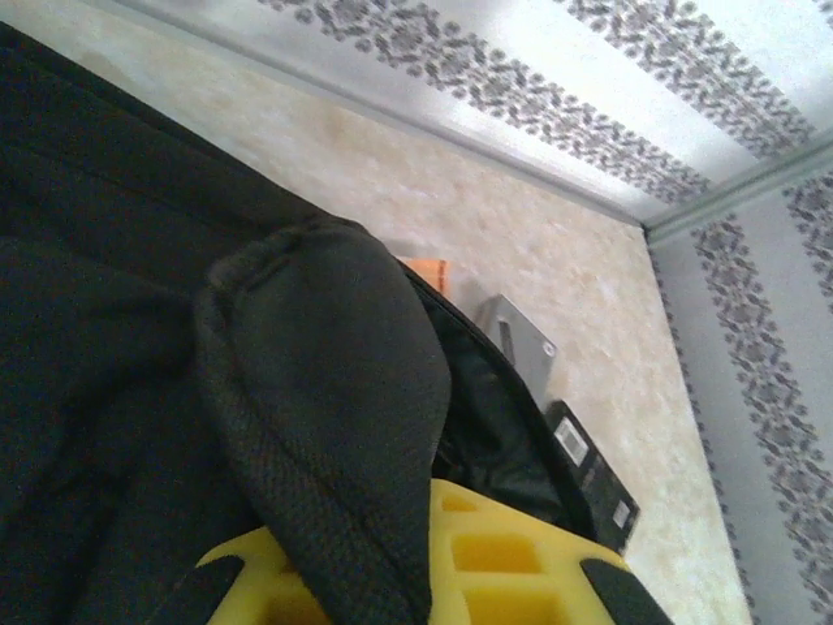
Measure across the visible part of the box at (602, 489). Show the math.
Actual span ≈ 15.0 cm
Edge pixels: (561, 401), (627, 541)
Apparent span = √((627 - 561)² + (541 - 401)²) = 155 px
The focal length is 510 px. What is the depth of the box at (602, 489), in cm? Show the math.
Depth = focal length × actual span / apparent span = 510 × 15.0 / 155 = 49.4 cm
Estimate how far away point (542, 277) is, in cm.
59.4
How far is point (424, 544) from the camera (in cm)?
6.6
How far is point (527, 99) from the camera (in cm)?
56.0
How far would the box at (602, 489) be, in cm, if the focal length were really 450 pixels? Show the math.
Depth = focal length × actual span / apparent span = 450 × 15.0 / 155 = 43.5 cm
